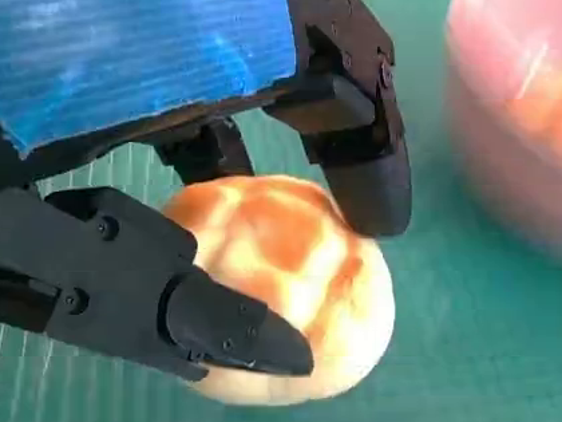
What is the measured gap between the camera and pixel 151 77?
6.3 cm

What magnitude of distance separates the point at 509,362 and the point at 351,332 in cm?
13.2

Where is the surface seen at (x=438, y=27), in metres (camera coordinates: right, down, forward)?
(0.113, -0.131, 0.374)

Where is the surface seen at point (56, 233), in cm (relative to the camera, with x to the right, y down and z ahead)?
(-3.3, 0.3, 7.9)

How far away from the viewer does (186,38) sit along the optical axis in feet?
0.214

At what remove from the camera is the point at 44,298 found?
0.079m

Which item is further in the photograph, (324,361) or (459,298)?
(459,298)

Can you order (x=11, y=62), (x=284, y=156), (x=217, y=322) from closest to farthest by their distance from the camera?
(x=11, y=62), (x=217, y=322), (x=284, y=156)

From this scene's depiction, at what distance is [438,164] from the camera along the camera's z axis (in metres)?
0.294

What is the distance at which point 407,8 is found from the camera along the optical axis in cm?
38.5

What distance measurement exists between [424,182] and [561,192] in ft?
0.247

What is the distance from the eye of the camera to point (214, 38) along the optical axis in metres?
0.068

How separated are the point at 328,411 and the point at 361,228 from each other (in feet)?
0.354

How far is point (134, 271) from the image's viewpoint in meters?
0.089

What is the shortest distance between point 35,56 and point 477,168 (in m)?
0.253

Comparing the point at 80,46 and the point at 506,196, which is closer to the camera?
the point at 80,46

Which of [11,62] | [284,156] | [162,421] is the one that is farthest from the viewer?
[284,156]

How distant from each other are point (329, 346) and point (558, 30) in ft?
0.899

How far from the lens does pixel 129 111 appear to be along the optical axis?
6.2 cm

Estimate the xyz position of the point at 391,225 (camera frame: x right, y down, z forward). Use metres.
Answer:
(0.028, 0.004, 0.130)

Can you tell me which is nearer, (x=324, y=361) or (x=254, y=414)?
(x=324, y=361)

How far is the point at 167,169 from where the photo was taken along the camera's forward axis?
0.278 meters

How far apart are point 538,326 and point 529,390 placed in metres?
0.033
